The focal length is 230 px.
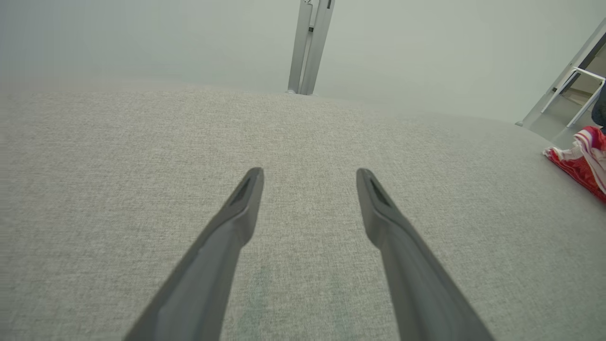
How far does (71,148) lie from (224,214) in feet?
0.699

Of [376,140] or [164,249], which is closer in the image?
[164,249]

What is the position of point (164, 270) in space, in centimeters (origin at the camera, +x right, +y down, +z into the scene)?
(-8.5, 6.5, 13.9)

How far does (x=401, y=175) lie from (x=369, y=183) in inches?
6.98

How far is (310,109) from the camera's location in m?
0.343

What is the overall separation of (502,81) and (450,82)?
22.6 cm

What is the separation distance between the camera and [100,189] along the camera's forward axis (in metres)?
0.169

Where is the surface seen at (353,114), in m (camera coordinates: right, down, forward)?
(0.078, -0.074, 0.352)

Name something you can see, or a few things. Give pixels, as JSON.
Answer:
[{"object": "garment", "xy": [579, 158]}]

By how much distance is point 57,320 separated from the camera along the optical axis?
0.110 m

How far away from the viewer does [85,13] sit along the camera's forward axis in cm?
48.8

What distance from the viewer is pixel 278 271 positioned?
0.152 m

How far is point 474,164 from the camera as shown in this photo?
30.3cm

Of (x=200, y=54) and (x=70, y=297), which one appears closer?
(x=70, y=297)

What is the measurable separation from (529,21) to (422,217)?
2.964 feet

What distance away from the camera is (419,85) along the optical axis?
75.0 cm

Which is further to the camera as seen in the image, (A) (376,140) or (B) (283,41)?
(B) (283,41)

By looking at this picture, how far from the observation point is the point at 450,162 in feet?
0.958
